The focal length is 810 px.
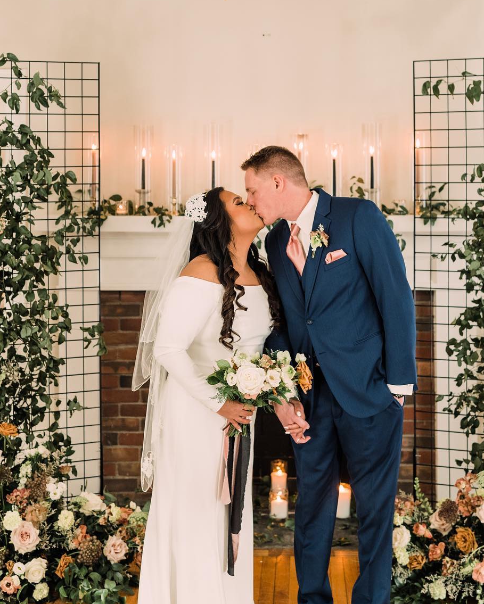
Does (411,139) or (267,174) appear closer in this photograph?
(267,174)

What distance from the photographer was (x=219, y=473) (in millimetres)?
2784

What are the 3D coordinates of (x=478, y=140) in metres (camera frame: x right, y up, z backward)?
(1.26, 0.86, -4.24)

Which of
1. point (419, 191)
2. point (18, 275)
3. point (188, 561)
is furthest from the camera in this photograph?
point (419, 191)

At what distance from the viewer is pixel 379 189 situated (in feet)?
14.0

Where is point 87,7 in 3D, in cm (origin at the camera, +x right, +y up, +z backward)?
(-83, 157, -427)

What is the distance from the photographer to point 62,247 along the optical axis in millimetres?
4508

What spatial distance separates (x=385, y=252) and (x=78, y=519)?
194cm

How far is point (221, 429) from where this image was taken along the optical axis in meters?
2.79

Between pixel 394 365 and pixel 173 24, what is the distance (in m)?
2.41

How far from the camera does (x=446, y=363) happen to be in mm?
4310

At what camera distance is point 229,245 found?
9.11 feet

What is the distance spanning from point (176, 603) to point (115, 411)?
188 cm

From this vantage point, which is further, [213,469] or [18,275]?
[18,275]

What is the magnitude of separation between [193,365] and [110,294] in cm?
191

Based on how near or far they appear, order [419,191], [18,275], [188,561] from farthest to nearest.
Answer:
[419,191]
[18,275]
[188,561]

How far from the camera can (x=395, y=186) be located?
14.0 ft

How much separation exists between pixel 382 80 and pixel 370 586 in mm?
2569

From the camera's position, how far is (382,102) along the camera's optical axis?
13.9 ft

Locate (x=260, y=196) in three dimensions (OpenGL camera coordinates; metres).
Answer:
(0.06, 0.38, -2.86)

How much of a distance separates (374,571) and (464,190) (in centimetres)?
217

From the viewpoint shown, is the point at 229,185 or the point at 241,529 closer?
the point at 241,529

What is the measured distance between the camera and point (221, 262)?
8.93 feet
